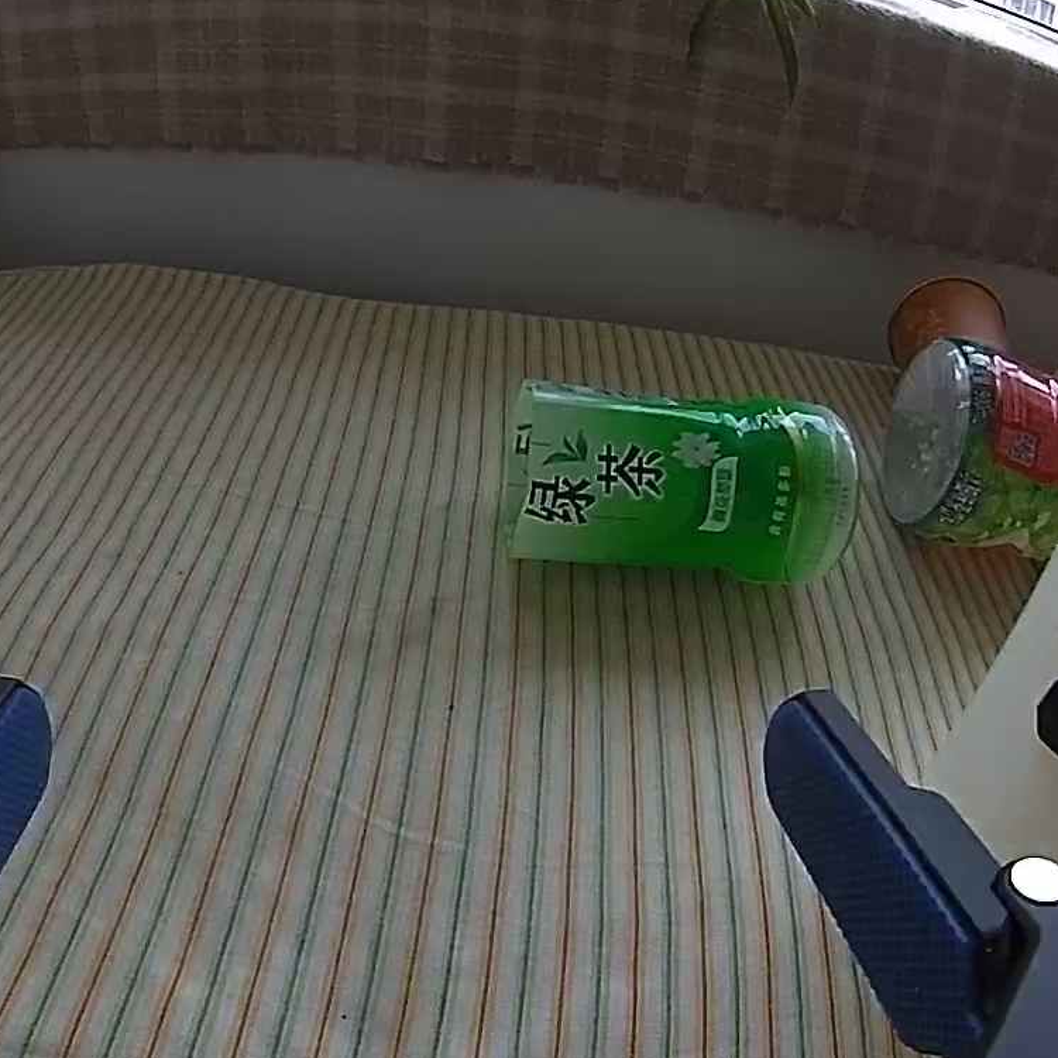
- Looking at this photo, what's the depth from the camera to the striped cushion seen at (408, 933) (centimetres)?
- Approx. 19.1 cm.
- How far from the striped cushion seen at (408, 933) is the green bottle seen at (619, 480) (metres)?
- Approx. 0.148 m.
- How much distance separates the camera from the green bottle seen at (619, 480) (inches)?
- Approx. 10.4 in.
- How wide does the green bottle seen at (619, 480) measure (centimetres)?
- Approx. 5.4 cm.
